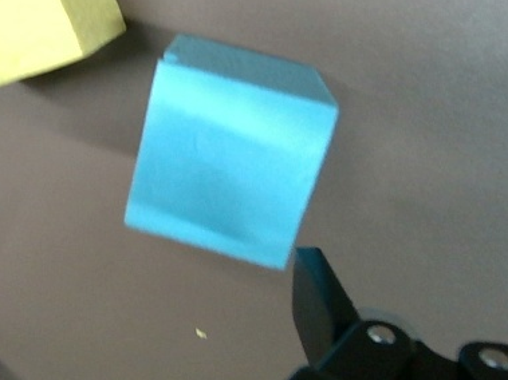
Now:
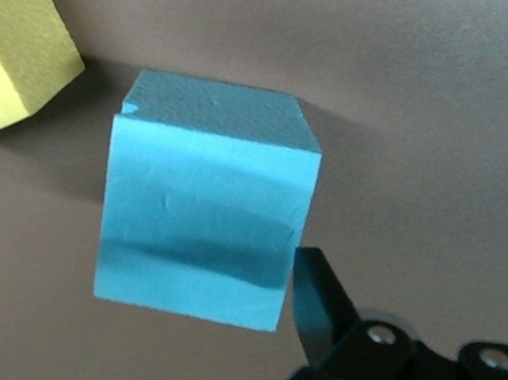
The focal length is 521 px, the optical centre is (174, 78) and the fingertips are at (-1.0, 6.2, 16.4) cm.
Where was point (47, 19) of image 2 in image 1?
out of view
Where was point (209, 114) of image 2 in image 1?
[240, 69]
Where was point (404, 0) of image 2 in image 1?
out of view
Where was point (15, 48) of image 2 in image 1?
out of view
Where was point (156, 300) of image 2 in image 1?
[179, 231]
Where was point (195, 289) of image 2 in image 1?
[215, 224]
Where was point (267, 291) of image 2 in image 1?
[279, 230]
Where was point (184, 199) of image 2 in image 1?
[213, 141]
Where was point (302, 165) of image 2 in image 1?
[321, 117]
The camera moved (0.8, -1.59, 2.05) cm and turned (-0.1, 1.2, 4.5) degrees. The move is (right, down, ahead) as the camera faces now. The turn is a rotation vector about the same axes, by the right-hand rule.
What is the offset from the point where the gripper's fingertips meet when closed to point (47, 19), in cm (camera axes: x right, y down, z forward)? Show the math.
In image 1: out of view, so can't triangulate
Depth by eye ≈ 18.9 cm
Right of the camera = (x − centre x) × depth ÷ focal length = (47 − 174) × 18.9 ÷ 521 = -4.6 cm
Down from the camera = (y − centre y) × depth ÷ focal length = (19 − 78) × 18.9 ÷ 521 = -2.1 cm
Offset = (right, down, depth) − fingertips = (-4.6, -2.1, 18.9) − (-1.0, 6.2, 16.4) = (-3.6, -8.3, 2.5) cm
Would the fingertips close on that exact spot? no
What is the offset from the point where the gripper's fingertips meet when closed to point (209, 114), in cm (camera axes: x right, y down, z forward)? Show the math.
In image 1: (240, 69)
Lens distortion: small
Corrected for the turn = (240, 69) rotated by (0.1, -1.2, -4.5) degrees = (228, 63)
Shift in y = 63 − 114 = -51 px
Pixels from centre = 63 − 78 = -15 px
Depth = (focal length × move down − pixels from centre × move ahead) ÷ shift = (521 × (-1.59) − (-15) × 2.05) ÷ (-51) = (-828.39 − (-30.75)) ÷ (-51) = -797.64 ÷ (-51) = 15.6 cm
Right of the camera = (x − centre x) × depth ÷ focal length = (209 − 174) × 15.6 ÷ 521 = 1.0 cm
Down from the camera = (y − centre y) × depth ÷ focal length = (114 − 78) × 15.6 ÷ 521 = 1.1 cm
Offset = (right, down, depth) − fingertips = (1.0, 1.1, 15.6) − (-1.0, 6.2, 16.4) = (2.0, -5.1, -0.8) cm
Would the fingertips close on that exact spot? no
